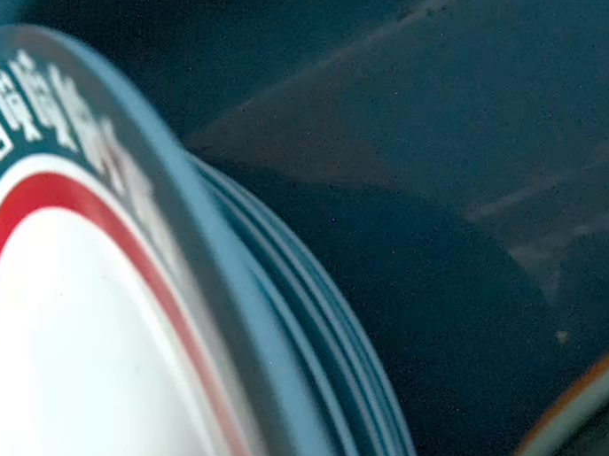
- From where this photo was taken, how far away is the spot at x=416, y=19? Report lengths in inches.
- Looks like 4.9 inches.
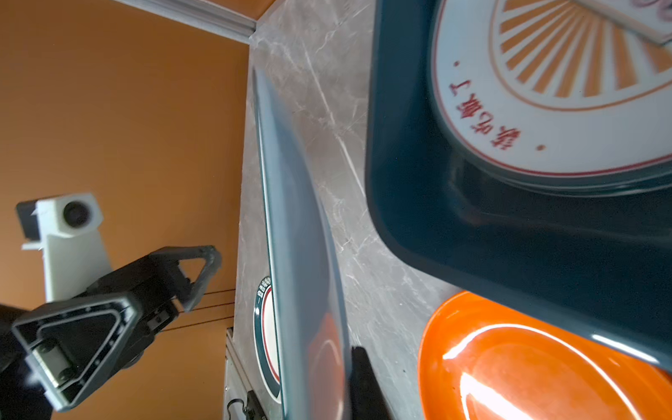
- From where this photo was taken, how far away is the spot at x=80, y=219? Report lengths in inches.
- Looks like 9.4 inches.
